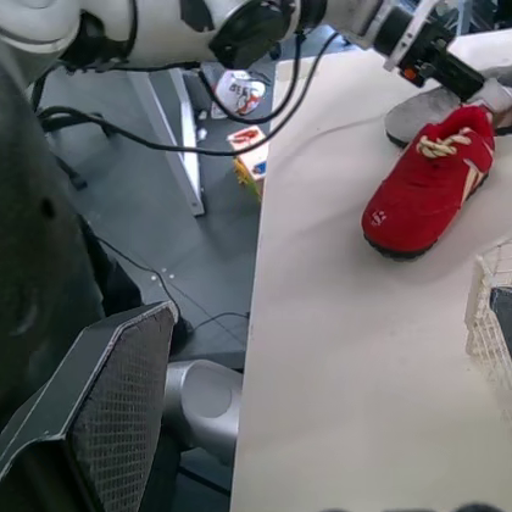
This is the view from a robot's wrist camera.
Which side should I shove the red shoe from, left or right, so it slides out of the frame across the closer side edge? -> left
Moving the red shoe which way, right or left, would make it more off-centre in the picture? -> right
